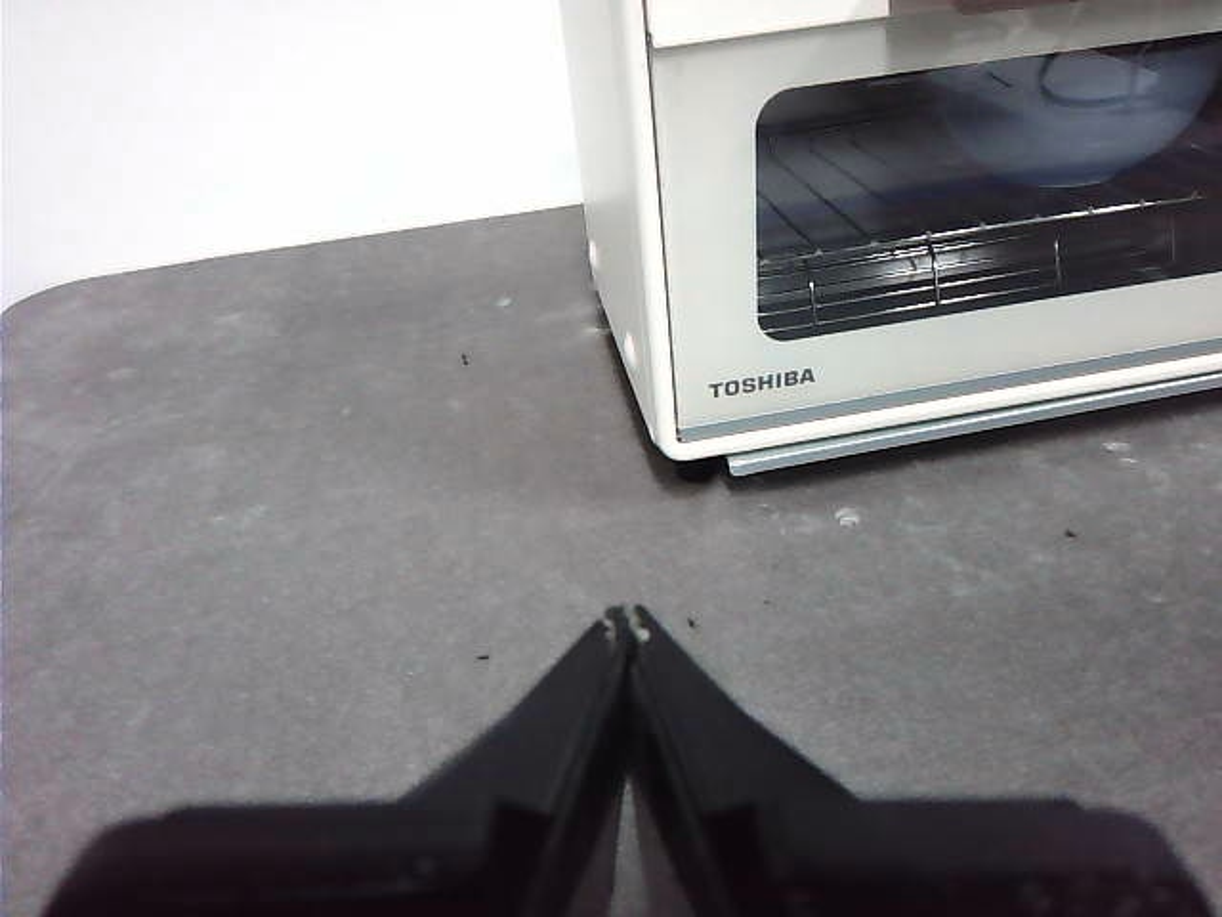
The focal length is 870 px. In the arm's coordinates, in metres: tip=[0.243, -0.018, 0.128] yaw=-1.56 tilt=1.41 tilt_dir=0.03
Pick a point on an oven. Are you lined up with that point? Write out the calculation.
Oven: pixel (764, 381)
Spot straight below the gripper: below the image
Offset right in the image: about 0.047 m
Offset up in the image: about 0.212 m
Image right, in the arm's axes = (cos(yaw), sin(yaw)) = (cos(-1.56), sin(-1.56)) = (0.011, -1.000)
Image up, in the arm's axes = (-sin(yaw), cos(yaw)) = (1.000, 0.011)
Move = offset right * image right + offset up * image up = 0.047 * (0.011, -1.000) + 0.212 * (1.000, 0.011) = (0.213, -0.045) m
Target = tip + move = (0.243, -0.018) + (0.213, -0.045) = (0.456, -0.063) m
Distance to move = sqrt(0.213^2 + (-0.045)^2) = 0.218 m
Lined up (within 0.02 m)? 0.218 >= 0.02, so no
